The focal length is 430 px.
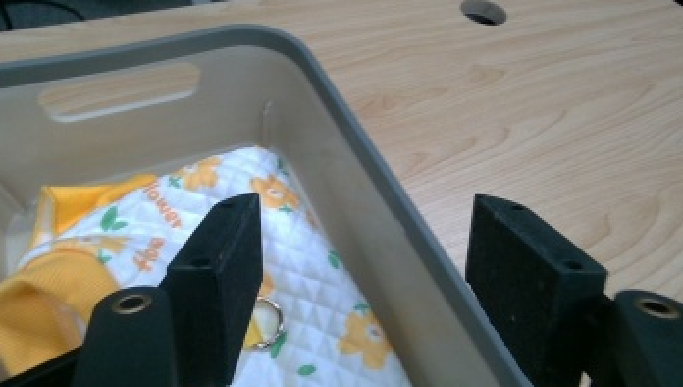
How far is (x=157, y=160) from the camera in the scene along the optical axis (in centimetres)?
27.5

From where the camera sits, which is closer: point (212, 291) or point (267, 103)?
point (212, 291)

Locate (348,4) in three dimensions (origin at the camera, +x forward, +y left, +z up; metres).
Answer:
(0.426, -0.006, 0.187)

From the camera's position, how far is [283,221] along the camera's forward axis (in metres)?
0.216

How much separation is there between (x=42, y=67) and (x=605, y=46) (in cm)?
48.4

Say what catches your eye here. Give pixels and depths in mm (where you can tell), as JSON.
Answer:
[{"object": "small metal ring", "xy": [269, 319]}, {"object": "cloth", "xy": [322, 299], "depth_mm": 205}]

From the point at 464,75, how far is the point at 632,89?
0.162 metres

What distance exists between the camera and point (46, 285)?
16.7 cm

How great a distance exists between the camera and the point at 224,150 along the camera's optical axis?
0.951 feet

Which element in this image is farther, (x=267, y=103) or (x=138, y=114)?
(x=267, y=103)

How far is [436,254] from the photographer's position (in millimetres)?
166

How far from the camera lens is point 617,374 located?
0.212 ft

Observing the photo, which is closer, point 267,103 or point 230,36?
point 230,36

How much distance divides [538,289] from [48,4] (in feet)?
5.955

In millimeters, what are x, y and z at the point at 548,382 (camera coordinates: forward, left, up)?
(77, -37, -34)

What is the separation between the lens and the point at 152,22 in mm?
371

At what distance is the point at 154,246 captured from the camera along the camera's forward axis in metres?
0.193

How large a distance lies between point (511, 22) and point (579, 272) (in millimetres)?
442
